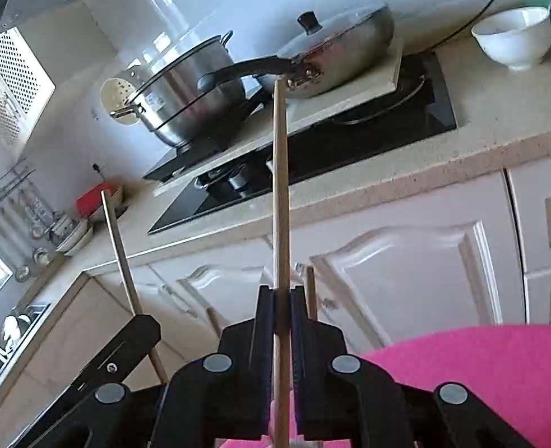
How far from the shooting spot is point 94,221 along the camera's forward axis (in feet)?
4.907

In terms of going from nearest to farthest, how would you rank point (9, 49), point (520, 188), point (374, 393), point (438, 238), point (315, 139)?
1. point (374, 393)
2. point (520, 188)
3. point (438, 238)
4. point (315, 139)
5. point (9, 49)

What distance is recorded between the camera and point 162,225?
2.816ft

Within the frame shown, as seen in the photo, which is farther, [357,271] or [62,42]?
[62,42]

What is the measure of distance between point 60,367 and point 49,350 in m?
0.070

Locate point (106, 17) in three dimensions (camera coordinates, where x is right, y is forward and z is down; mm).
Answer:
(-644, 1016, -770)

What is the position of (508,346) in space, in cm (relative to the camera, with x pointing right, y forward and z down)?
(21.7, 25.5, 11.8)

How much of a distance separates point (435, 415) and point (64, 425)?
80 mm

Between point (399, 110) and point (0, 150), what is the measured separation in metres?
1.747

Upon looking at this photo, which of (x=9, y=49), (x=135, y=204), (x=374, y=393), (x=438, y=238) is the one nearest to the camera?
(x=374, y=393)

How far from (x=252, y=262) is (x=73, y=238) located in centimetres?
110.7

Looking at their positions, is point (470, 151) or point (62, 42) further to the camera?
point (62, 42)

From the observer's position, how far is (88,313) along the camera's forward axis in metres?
1.036

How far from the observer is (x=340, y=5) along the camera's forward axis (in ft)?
2.553

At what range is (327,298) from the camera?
67.7 cm

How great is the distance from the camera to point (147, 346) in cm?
16.2

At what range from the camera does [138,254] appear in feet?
2.705

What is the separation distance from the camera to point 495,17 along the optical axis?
1.501ft

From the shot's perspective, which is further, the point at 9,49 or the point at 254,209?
the point at 9,49

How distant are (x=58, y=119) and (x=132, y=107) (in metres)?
0.894

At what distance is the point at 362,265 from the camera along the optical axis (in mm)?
575

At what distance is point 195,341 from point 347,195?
862 mm

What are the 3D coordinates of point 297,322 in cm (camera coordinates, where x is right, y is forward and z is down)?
(0.7, 9.9, 2.9)
